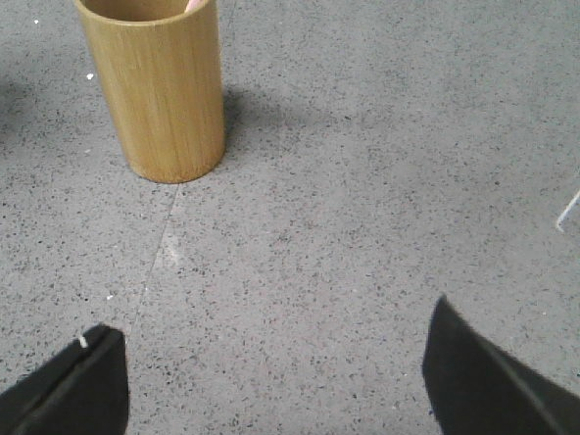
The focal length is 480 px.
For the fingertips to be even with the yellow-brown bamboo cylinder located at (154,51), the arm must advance 19.0 centimetres.
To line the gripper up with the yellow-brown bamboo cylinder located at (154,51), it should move 6.6 centimetres left and 6.6 centimetres up.
